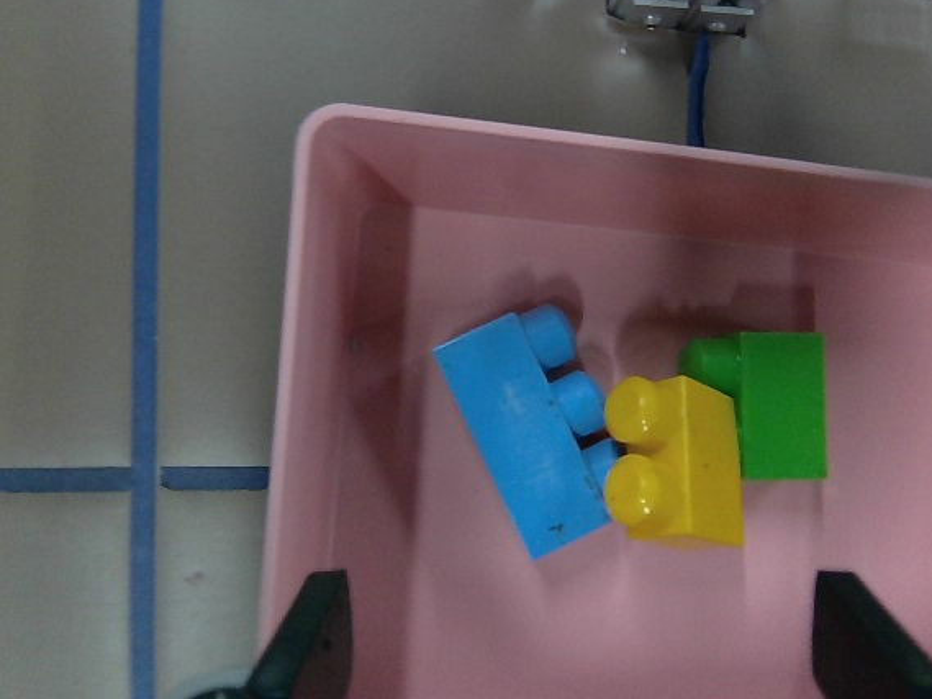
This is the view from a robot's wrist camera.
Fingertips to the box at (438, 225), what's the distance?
Approximately 21.3 cm.
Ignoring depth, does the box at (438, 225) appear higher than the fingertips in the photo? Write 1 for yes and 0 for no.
1.
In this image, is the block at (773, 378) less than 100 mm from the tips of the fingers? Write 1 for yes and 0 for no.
0
